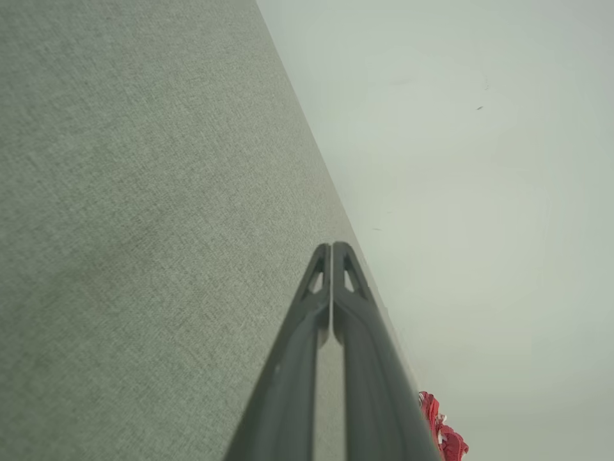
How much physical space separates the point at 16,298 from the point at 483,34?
63.4 cm

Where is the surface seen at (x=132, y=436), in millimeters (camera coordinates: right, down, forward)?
(-82, 97, 144)

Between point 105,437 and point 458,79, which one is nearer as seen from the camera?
point 105,437

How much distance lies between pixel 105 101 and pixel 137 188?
0.051 metres

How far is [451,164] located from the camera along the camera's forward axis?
0.584 meters

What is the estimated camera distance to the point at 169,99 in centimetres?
22.5

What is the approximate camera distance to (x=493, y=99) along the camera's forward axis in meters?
0.524

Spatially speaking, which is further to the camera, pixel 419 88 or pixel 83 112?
pixel 419 88

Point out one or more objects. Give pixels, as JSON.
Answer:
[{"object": "red garment", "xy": [443, 435]}]

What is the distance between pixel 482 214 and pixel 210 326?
599 millimetres

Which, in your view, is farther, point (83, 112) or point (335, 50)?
point (335, 50)

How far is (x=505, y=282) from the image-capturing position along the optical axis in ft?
2.234

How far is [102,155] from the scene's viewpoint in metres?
0.169

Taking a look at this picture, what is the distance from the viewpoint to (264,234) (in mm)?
277

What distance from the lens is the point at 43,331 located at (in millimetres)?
128

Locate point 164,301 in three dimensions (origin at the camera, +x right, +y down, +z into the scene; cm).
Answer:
(-8.0, 4.0, 17.8)

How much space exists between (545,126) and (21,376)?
0.710 m

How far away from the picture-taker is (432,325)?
2.539 ft
